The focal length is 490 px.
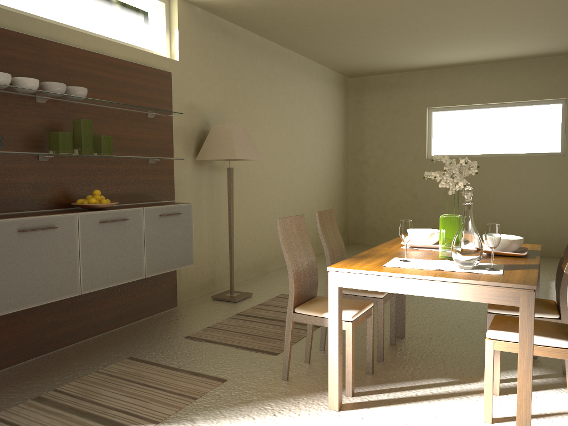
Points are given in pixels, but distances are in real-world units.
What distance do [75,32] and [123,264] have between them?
180cm

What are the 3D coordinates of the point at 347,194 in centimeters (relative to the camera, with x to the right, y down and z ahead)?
(115, -34, 887)

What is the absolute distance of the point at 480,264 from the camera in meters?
2.67

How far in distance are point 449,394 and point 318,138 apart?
5.33 meters

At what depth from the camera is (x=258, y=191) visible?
6158 millimetres

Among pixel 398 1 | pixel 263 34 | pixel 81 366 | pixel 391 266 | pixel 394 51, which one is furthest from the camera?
pixel 394 51

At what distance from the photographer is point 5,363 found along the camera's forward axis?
329 cm

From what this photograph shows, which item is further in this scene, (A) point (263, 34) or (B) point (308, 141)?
(B) point (308, 141)

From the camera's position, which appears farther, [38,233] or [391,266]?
[38,233]

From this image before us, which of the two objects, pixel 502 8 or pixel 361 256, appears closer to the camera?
pixel 361 256

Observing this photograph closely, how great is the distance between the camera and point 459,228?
2.53m

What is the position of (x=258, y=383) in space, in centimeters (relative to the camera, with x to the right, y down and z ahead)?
(-16, 105, 304)

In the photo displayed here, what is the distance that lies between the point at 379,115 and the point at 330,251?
5572 mm

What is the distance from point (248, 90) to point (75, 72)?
2.51 metres

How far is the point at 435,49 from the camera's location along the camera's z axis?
678 cm

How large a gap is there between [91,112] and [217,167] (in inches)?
68.8

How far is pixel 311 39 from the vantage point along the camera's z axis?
6259mm

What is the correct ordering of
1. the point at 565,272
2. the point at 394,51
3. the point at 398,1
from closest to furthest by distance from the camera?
the point at 565,272
the point at 398,1
the point at 394,51

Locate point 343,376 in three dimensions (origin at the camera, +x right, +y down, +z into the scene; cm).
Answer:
(38, 104, 313)

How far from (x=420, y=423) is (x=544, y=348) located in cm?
72

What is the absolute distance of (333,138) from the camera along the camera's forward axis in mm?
8232

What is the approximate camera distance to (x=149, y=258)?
156 inches

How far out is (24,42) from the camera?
11.0 feet
